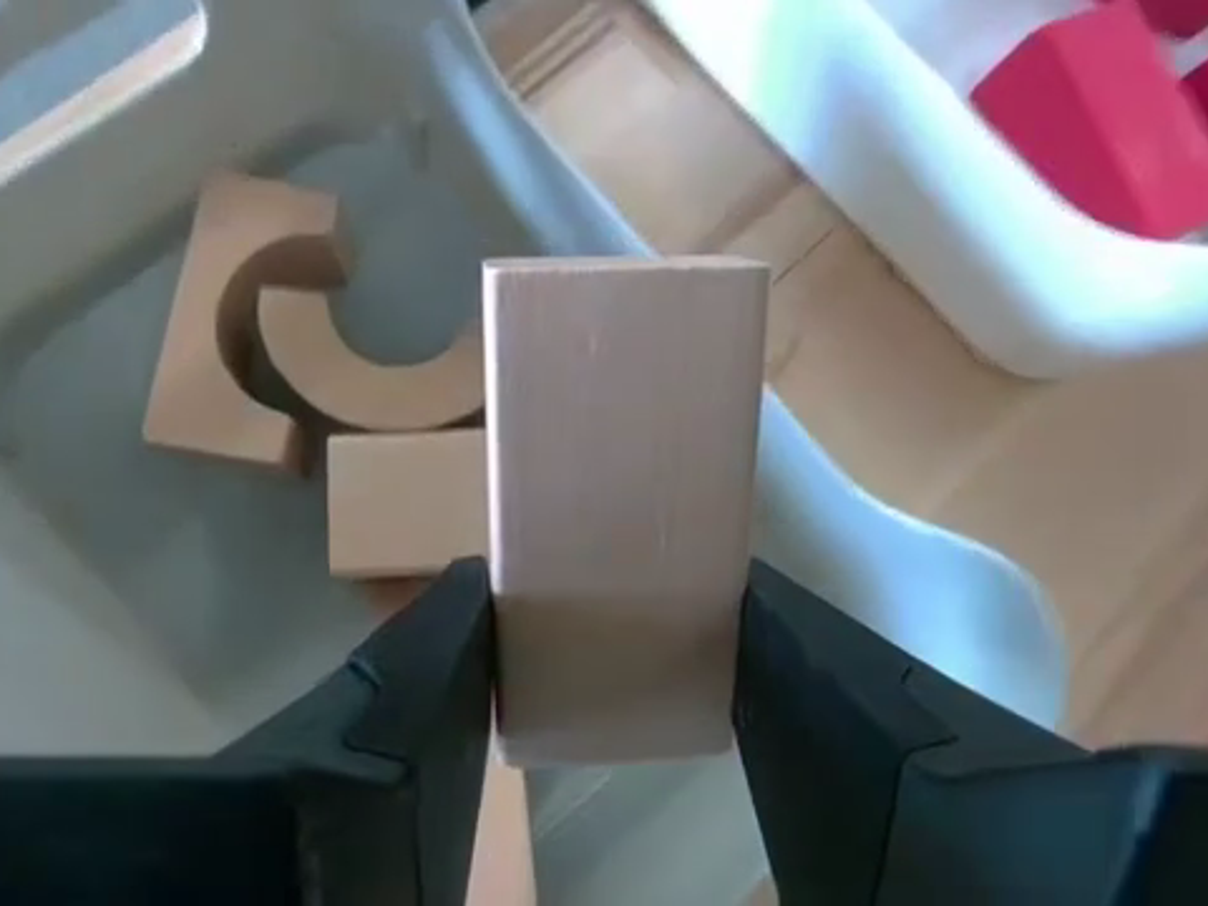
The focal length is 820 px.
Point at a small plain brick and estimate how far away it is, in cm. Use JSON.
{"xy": [406, 499], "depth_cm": 17.3}
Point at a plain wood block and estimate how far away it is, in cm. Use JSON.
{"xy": [625, 504], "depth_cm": 9.0}
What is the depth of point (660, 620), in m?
0.094
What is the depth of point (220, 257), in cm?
17.4
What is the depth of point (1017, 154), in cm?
21.9
